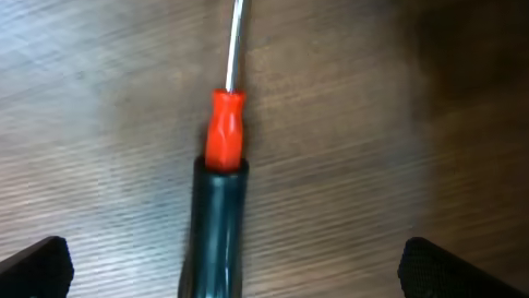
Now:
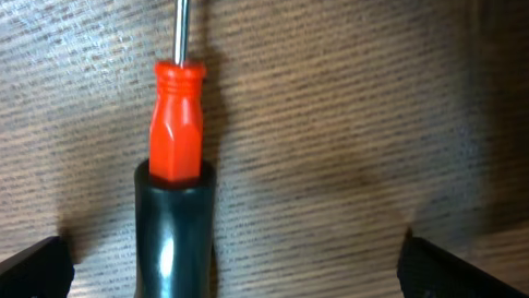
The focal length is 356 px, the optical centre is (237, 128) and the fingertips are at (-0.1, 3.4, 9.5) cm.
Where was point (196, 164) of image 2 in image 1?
[238, 159]
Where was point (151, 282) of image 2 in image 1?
[202, 242]
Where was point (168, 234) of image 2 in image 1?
[217, 205]
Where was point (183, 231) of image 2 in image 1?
[227, 206]
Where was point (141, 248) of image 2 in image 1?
[196, 216]
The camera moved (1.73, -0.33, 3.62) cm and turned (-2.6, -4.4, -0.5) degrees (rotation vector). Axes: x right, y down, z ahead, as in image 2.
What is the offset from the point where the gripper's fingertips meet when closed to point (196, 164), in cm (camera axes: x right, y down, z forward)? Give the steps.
In image 1: (238, 159)
Lens distortion: small
With the camera's turn undone = (238, 159) rotated by (2.6, 4.4, 0.5) degrees = (265, 143)
Parallax in x = 265 − 196 = 69 px
Pixels from centre = 265 − 237 = 28 px
Depth = (focal length × move right − pixels from centre × move ahead) / parallax = (356 × 1.73 − 28 × 3.62) / 69 = (615.88 − 101.36) / 69 = 514.52 / 69 = 7.5 cm
Right of the camera = (x − centre x) × depth / focal length = (196 − 237) × 7.5 / 356 = -0.9 cm
Down from the camera = (y − centre y) × depth / focal length = (164 − 128) × 7.5 / 356 = 0.8 cm
From the fingertips = (right, down, depth) − fingertips = (-0.9, 0.8, 7.5) − (-0.1, 3.4, 9.5) = (-0.8, -2.6, -2.0) cm
Would the fingertips close on that exact spot? no
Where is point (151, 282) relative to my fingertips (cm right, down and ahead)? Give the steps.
In image 1: (202, 242)
Lens distortion: small
With the camera's turn undone = (202, 242) rotated by (2.6, 4.4, 0.5) degrees = (229, 224)
Parallax in x = 229 − 151 = 78 px
Pixels from centre = 229 − 237 = -8 px
Depth = (focal length × move right − pixels from centre × move ahead) / parallax = (356 × 1.73 − (-8) × 3.62) / 78 = (615.88 − (-28.96)) / 78 = 644.84 / 78 = 8.3 cm
Right of the camera = (x − centre x) × depth / focal length = (151 − 237) × 8.3 / 356 = -2.0 cm
Down from the camera = (y − centre y) × depth / focal length = (282 − 128) × 8.3 / 356 = 3.6 cm
From the fingertips = (right, down, depth) − fingertips = (-2.0, 3.6, 8.3) − (-0.1, 3.4, 9.5) = (-1.9, 0.2, -1.2) cm
Would the fingertips close on that exact spot? yes
